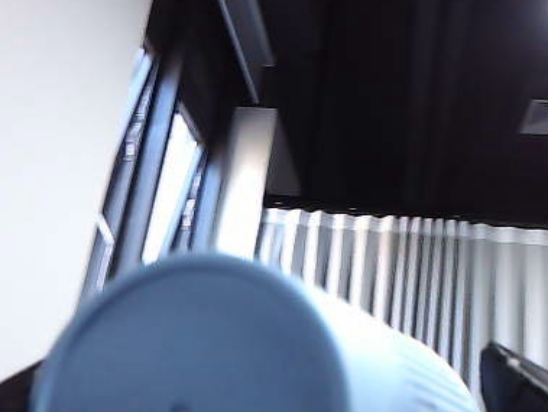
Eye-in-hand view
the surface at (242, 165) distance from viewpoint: 300 cm
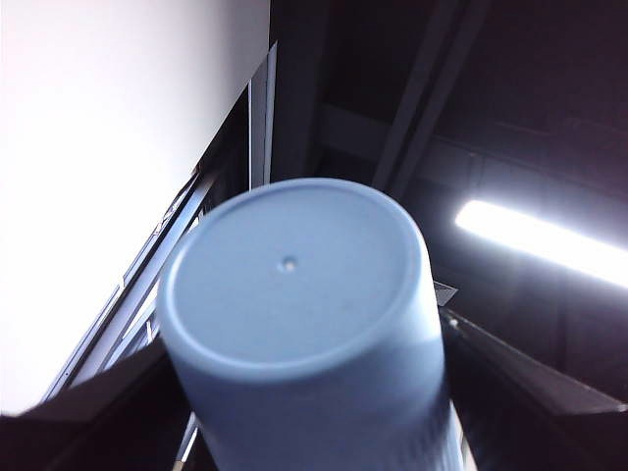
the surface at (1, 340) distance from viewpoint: 92 cm
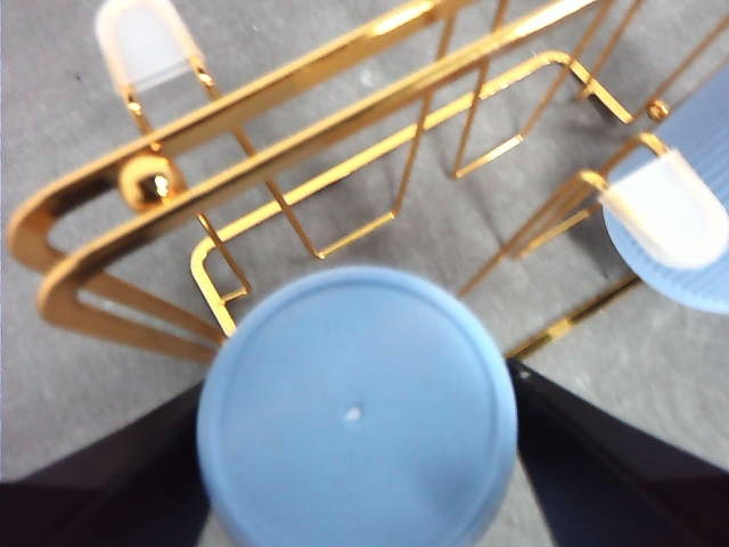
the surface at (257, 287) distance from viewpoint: 26 cm
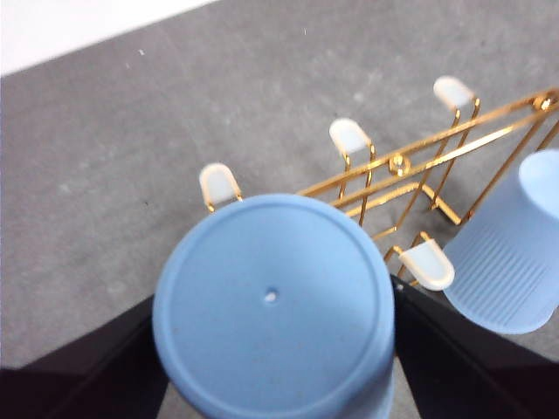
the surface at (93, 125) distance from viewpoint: 46 cm
